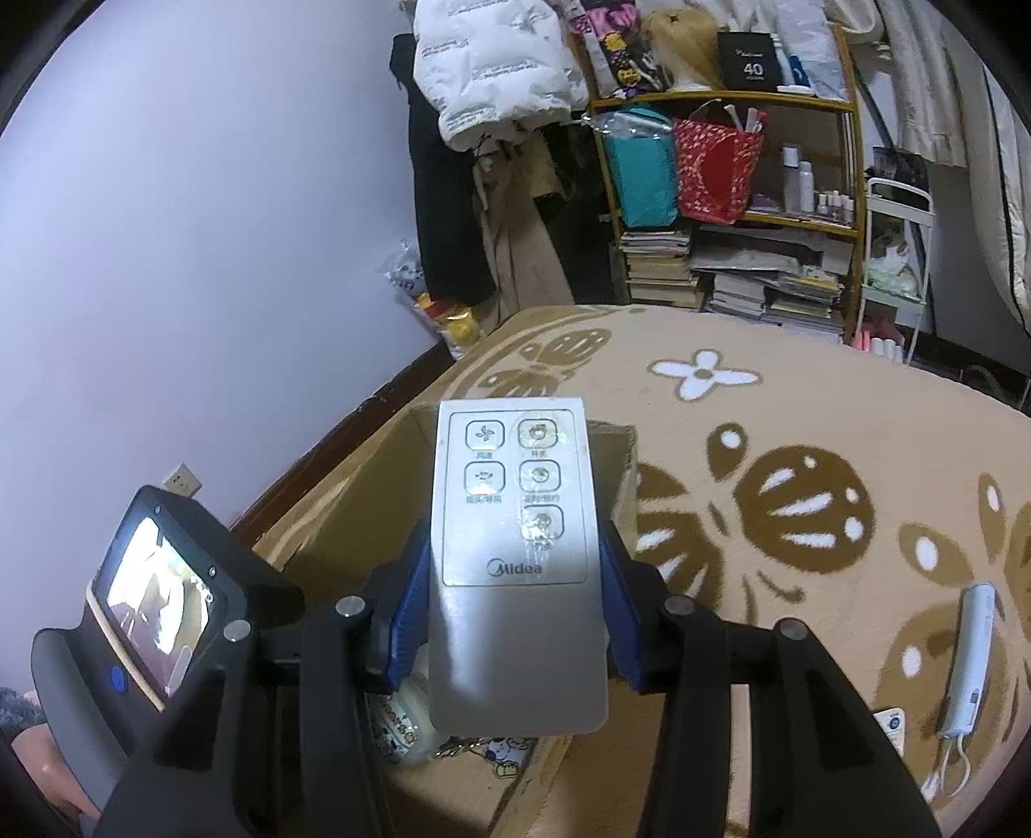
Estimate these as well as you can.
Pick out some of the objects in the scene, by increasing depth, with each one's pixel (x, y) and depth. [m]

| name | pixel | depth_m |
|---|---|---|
| red patterned bag | [716, 164] | 0.668 |
| teal bag | [643, 170] | 0.784 |
| stack of books | [798, 301] | 0.848 |
| stack of books | [738, 294] | 0.926 |
| stack of books | [658, 271] | 0.993 |

